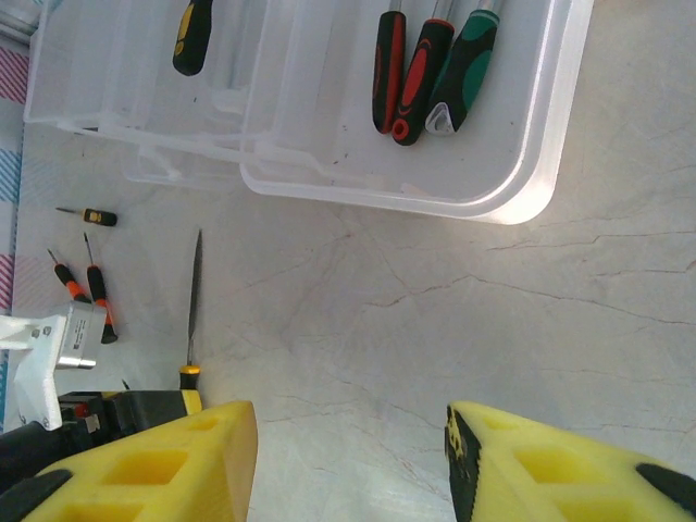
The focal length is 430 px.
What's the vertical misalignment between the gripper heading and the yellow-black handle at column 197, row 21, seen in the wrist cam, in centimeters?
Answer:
9cm up
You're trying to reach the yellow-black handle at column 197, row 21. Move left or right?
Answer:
left
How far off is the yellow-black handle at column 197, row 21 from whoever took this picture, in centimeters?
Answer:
24cm
